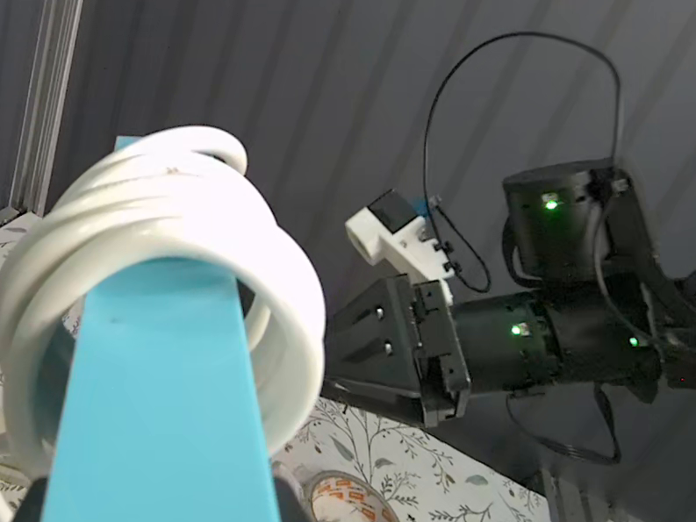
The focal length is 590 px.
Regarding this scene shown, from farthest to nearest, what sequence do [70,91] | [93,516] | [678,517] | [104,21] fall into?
[678,517], [70,91], [104,21], [93,516]

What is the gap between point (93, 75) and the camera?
0.698 m

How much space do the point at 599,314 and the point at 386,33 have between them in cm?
35.2

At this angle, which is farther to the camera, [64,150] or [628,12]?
[64,150]

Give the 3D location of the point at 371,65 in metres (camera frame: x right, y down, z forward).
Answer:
(0.022, -0.196, 0.651)

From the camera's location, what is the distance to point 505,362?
41.2 cm

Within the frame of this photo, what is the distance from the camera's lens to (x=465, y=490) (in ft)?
2.348

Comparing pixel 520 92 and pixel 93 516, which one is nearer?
pixel 93 516

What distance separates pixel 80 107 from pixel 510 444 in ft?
2.116

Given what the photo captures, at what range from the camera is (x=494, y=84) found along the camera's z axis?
2.120 ft

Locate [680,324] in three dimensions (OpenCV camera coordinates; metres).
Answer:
(0.163, 0.026, 0.391)

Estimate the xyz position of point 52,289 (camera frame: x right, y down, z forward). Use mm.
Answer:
(-56, 6, 105)

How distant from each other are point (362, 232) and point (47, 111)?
0.498 meters

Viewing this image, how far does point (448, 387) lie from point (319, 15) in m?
0.406

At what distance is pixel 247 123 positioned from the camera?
0.692 meters

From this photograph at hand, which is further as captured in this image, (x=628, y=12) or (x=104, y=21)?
(x=104, y=21)

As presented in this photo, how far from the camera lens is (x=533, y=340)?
0.411m

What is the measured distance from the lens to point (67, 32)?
2.182 ft

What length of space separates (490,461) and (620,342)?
1.457 feet

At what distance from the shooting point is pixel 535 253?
1.332 ft

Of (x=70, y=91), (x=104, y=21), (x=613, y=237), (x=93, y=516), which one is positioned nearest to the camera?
(x=93, y=516)

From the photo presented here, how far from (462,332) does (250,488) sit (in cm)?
33.8

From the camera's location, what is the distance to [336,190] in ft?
2.330
